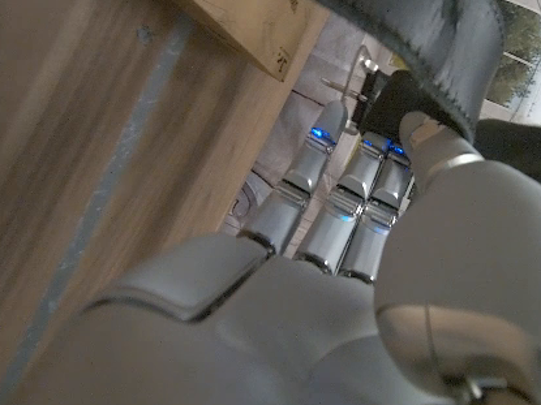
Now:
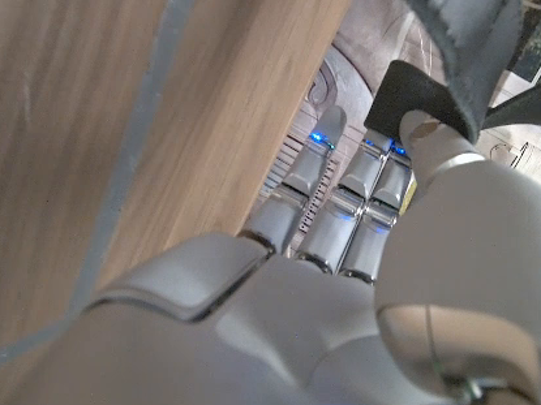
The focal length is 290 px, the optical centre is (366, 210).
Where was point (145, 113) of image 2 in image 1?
[66, 266]
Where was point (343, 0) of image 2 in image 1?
[257, 143]
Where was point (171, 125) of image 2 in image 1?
[91, 268]
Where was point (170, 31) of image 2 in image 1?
[94, 207]
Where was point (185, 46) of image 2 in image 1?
[107, 212]
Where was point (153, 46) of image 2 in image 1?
[78, 220]
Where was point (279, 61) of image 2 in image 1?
[198, 197]
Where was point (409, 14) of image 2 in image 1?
hidden
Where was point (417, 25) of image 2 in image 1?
hidden
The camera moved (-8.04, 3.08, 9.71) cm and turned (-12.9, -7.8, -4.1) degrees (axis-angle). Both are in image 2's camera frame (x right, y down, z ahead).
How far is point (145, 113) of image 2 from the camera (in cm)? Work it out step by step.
Same point in image 1: (66, 266)
Lens distortion: small, but non-square pixels can throw off triangulation
Estimated depth: about 22.2 cm
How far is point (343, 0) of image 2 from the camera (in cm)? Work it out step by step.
Same point in image 1: (257, 143)
Lens distortion: small, but non-square pixels can throw off triangulation
Estimated depth: about 39.8 cm
